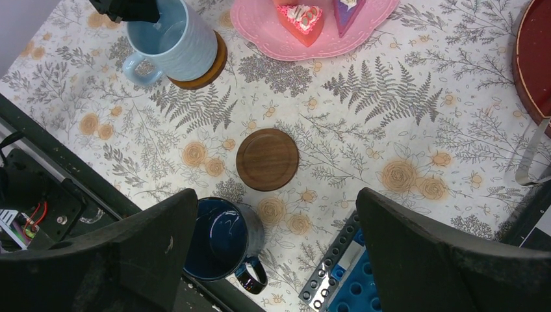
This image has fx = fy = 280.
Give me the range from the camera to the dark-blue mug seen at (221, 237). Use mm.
Roughly 377mm
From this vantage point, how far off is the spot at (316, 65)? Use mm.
Roughly 415mm
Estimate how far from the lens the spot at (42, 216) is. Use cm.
Roughly 44.6cm
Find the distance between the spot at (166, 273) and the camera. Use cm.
Roughly 11.1cm
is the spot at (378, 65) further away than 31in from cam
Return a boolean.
False
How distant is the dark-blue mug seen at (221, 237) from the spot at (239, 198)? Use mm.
Roughly 57mm
